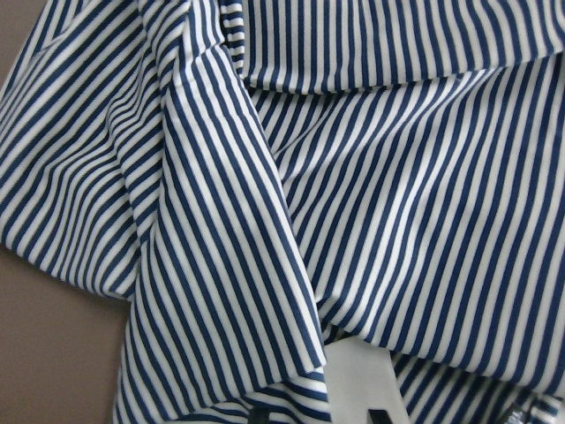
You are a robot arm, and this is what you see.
[request] Say which is nearer to the lens: point (298,36) or point (370,307).
A. point (298,36)
B. point (370,307)
[reply] B. point (370,307)
[request] What's the distance to point (260,268) from the camera position?
A. 24.7 cm
B. 16.4 cm
[reply] B. 16.4 cm
[request] What is the depth value of point (358,313)?
A. 16.9 cm
B. 3.2 cm
C. 9.7 cm
D. 5.6 cm
[reply] A. 16.9 cm
